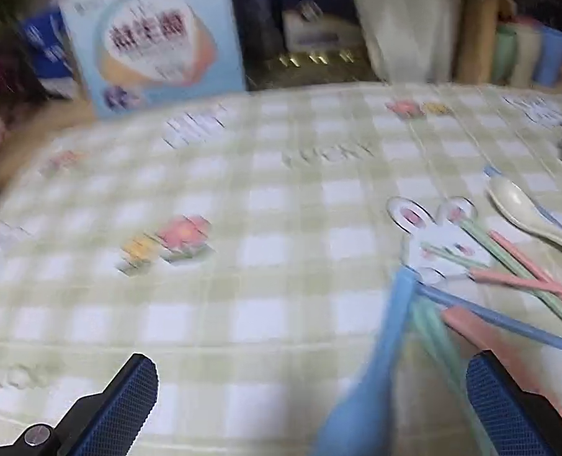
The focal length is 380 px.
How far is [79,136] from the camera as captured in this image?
0.510 metres

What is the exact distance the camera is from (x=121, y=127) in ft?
1.644

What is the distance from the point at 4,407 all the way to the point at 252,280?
219 mm

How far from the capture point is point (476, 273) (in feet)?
0.794

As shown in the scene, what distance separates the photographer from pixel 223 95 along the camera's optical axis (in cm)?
59.1

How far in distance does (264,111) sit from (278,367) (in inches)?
13.35

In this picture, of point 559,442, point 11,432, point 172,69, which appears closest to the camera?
point 559,442

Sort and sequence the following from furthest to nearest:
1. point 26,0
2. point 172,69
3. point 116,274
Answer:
point 26,0
point 172,69
point 116,274

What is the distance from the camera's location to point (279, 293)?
25.5 cm

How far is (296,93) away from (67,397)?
0.440m

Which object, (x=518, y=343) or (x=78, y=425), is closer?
(x=78, y=425)

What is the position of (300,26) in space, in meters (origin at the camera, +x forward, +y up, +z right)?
(0.680, 0.398, 0.033)

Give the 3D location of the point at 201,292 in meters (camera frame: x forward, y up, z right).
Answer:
(0.263, -0.045, -0.056)

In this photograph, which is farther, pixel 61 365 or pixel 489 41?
pixel 489 41

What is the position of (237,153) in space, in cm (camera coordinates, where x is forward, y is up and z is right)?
(39.6, 7.9, -4.6)

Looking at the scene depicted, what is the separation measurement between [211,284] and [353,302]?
0.101 m

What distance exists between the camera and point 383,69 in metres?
0.529

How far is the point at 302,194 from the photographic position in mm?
330

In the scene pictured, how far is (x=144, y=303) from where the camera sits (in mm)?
263

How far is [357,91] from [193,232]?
30.4 centimetres

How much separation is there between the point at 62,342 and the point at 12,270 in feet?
0.435

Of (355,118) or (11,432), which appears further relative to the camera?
(355,118)

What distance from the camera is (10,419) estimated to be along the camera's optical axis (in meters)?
0.197
